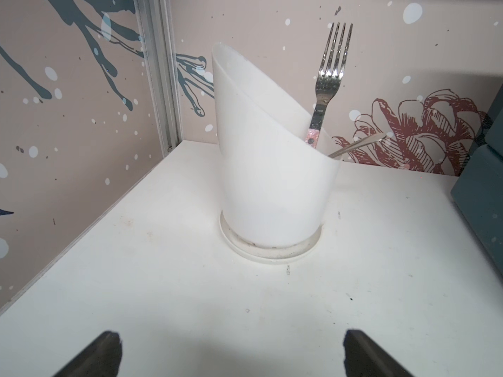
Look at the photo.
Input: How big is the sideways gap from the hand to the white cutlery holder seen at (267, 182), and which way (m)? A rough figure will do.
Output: Close to 0.03 meters to the right.
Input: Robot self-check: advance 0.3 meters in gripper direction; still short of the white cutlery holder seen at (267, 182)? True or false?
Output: false
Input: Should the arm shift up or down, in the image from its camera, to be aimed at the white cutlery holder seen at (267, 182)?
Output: It has to go up to point at the white cutlery holder seen at (267, 182).
